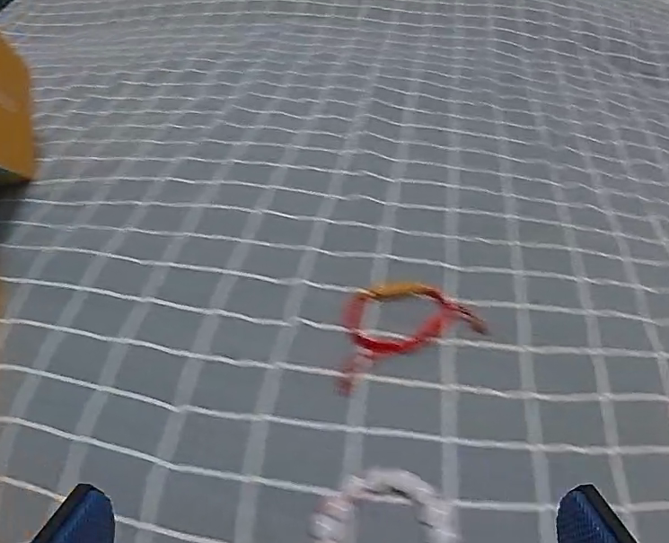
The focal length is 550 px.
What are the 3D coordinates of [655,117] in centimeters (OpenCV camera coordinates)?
(42.2, -21.8, 63.0)

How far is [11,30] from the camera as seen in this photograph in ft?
2.756

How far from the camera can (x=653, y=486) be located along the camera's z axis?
250 mm

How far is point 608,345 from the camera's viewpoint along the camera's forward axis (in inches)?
12.95

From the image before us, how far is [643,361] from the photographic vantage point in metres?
0.318

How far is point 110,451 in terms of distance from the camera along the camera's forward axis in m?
0.265

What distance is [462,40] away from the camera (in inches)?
29.40

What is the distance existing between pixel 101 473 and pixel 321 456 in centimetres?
11.6

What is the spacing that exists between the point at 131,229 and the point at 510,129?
395 millimetres

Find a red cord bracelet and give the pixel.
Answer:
(400, 326)

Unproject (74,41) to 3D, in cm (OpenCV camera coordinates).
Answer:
(-42.3, -39.0, 78.5)

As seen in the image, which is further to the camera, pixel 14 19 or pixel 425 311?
pixel 14 19

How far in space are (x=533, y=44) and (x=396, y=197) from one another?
487mm

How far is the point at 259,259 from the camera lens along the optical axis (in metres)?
0.383

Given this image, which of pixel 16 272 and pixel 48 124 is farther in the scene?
pixel 48 124

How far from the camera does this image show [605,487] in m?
0.252

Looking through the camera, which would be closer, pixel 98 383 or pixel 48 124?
pixel 98 383

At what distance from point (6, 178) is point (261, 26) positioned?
0.480 metres
